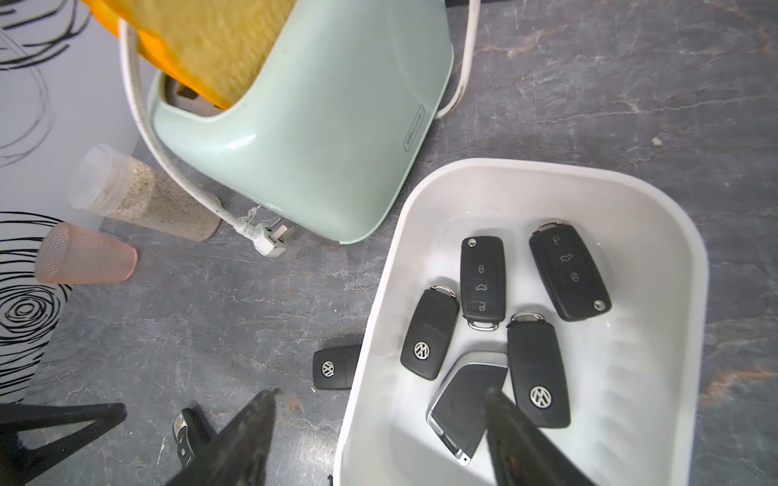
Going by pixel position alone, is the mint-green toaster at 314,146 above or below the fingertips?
In the picture, the mint-green toaster at 314,146 is above the fingertips.

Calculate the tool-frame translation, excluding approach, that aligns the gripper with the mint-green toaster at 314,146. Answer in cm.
Go 4.0 cm to the left and 6.3 cm up.

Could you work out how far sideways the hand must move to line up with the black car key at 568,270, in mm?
Best guess: 133 mm to the right.

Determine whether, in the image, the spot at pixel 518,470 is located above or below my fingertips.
In the image, the spot at pixel 518,470 is below the fingertips.

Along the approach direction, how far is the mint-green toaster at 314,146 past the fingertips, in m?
The mint-green toaster at 314,146 is 0.105 m ahead.

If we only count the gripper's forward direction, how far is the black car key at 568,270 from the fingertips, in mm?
Still 104 mm.

